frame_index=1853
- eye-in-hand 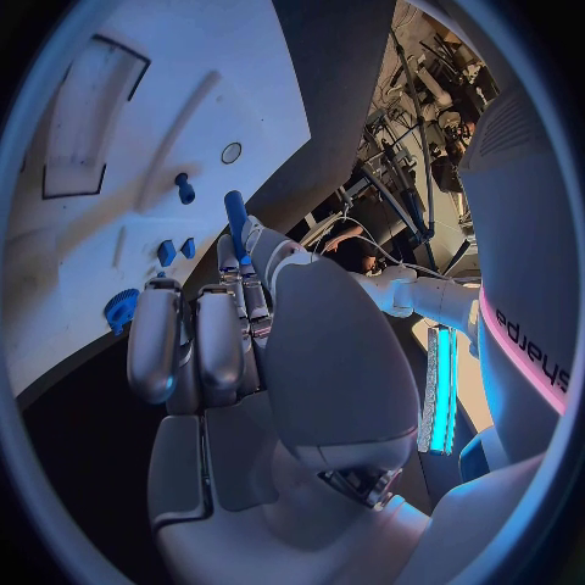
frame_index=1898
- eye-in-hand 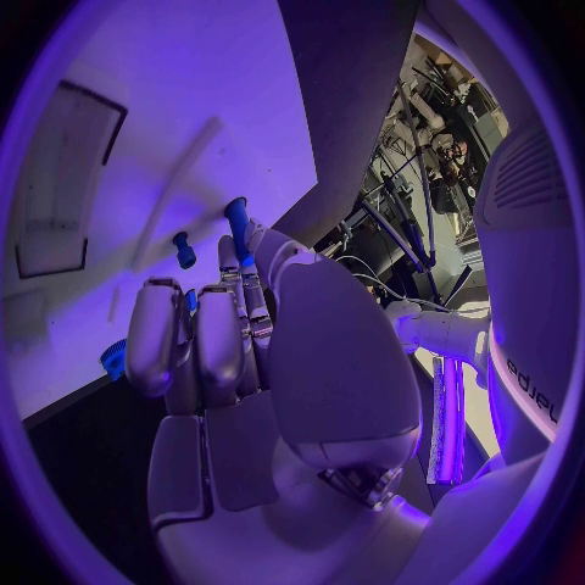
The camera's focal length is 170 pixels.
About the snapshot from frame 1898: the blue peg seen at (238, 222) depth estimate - 12 cm
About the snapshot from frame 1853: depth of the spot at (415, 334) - 192 cm
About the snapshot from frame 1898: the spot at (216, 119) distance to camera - 6 cm
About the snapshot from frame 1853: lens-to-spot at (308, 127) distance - 17 cm
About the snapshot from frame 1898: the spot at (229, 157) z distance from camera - 9 cm
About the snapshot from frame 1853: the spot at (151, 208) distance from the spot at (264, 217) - 28 cm
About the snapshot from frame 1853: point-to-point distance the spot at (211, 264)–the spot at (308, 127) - 32 cm
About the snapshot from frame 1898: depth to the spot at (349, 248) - 146 cm
